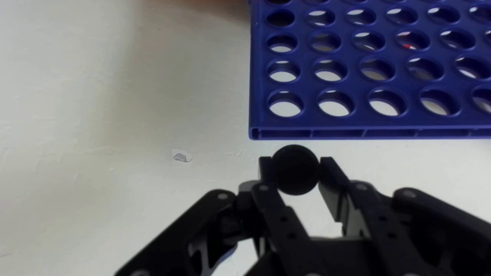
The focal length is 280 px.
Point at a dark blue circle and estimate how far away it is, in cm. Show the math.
Position in the image: (295, 170)
Endpoints: (292, 144), (301, 194)
Size in pixels = sqrt((301 - 292)^2 + (194 - 144)^2) = 51 px
Actual size ≈ 3.0 cm
Distance = focal length * actual size / size in pixels = 280 * 3.0 / 51 = 16.5 cm
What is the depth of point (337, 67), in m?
0.215
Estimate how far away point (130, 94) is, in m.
0.281
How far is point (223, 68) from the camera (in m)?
0.357
